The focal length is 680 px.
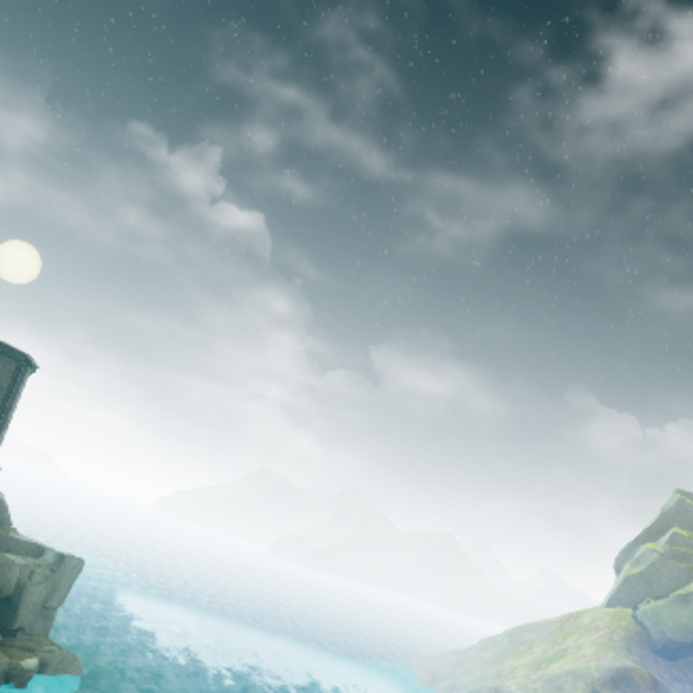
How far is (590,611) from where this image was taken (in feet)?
218

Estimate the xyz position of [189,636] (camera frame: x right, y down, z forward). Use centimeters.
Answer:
(-1850, 3461, 7621)

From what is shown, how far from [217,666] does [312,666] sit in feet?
34.9

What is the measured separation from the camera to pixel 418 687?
62254 millimetres

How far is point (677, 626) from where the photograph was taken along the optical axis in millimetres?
59354

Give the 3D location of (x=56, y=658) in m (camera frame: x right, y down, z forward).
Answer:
(-14.47, 15.69, 31.95)

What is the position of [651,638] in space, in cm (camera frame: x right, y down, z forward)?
(2720, 2652, 5908)

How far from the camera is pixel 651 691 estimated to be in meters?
45.1

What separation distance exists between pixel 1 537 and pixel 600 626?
51668 mm

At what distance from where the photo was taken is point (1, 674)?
2851 centimetres

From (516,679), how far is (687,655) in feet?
52.3

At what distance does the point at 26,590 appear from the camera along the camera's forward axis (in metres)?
33.8

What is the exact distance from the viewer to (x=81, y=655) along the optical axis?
70.7 meters

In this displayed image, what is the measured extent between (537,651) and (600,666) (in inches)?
650

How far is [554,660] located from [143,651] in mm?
43660

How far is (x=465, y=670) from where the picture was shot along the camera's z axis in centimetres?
6592

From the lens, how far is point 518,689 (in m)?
46.1
